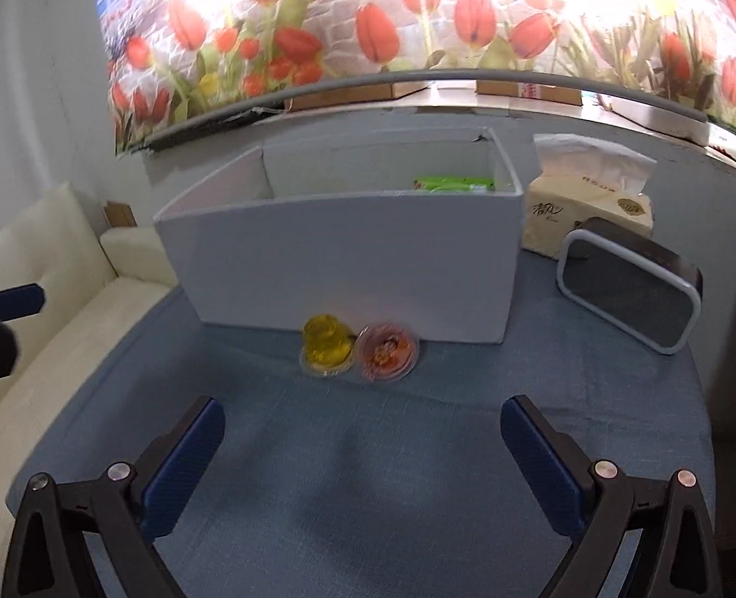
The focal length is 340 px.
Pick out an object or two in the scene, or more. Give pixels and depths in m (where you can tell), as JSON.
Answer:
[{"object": "white box", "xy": [355, 265], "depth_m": 0.222}, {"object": "yellow jelly cup", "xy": [327, 346], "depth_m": 0.240}, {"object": "cream sofa", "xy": [67, 245]}, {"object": "tissue pack", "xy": [589, 211], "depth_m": 0.255}, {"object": "pink jelly cup", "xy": [385, 352], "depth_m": 0.222}]

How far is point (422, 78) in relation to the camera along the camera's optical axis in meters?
0.397

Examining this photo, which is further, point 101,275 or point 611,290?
point 101,275

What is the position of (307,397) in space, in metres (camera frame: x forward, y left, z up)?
(0.229, 0.043, -0.070)

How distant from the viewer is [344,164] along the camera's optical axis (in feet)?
1.239

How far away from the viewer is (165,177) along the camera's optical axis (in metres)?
0.755

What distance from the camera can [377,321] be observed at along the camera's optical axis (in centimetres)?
25.2

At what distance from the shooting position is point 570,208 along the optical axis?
268 mm

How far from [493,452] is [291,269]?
184 mm

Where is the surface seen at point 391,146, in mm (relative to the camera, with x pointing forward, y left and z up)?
(353, -27, 173)

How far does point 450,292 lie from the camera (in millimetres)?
220

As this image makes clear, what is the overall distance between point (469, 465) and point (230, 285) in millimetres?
225

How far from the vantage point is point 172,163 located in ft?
2.345

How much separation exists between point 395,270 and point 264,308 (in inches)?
4.76

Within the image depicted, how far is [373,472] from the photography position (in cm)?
18.0

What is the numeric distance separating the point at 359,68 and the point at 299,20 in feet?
0.439

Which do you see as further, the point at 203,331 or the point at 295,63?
the point at 295,63
